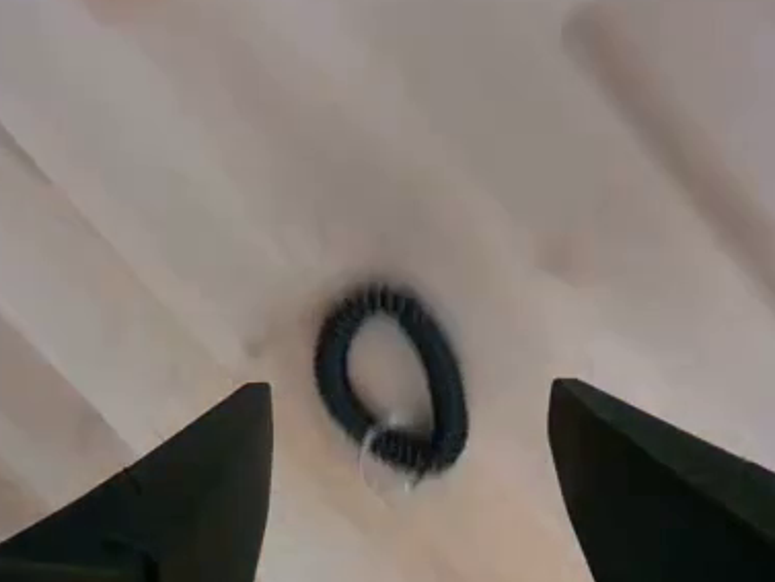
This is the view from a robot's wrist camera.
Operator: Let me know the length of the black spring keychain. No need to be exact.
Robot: 6 centimetres
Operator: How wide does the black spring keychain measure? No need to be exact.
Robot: 4 centimetres
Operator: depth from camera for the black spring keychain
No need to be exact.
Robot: 20 centimetres
